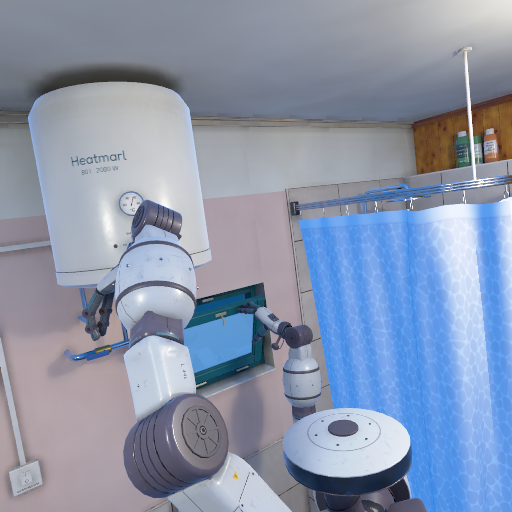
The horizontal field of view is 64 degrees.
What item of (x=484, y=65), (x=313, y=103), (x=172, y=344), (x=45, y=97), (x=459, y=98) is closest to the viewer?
(x=172, y=344)

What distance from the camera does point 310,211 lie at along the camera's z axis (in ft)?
6.60

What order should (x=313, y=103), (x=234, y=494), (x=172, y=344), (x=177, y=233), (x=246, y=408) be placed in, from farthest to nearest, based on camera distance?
1. (x=246, y=408)
2. (x=313, y=103)
3. (x=177, y=233)
4. (x=172, y=344)
5. (x=234, y=494)

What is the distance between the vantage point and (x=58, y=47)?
0.89 m

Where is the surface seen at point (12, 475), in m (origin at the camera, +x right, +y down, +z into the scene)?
(-0.760, 0.686, 1.289)

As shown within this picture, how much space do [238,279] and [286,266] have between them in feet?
0.89

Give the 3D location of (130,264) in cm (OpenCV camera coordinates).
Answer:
(-21.5, 1.5, 70.6)

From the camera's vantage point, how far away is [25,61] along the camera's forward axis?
0.94 m

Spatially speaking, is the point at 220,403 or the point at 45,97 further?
the point at 220,403

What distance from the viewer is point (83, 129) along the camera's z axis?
1008mm

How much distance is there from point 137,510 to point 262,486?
3.932 feet

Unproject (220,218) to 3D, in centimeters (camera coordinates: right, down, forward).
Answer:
(-14.9, -15.7, 173.3)

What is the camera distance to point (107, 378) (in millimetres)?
1473

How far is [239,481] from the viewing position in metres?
0.58

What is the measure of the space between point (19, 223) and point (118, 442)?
2.756 feet

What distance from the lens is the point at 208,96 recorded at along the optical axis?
54.91 inches

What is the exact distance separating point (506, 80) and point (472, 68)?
0.37 meters

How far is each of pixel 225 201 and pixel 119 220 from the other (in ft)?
2.48

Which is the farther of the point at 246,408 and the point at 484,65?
the point at 246,408

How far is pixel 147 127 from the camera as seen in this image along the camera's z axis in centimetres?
105.3

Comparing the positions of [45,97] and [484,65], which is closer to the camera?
[45,97]

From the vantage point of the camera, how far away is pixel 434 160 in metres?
2.40

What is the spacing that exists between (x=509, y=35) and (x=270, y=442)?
1.78 m
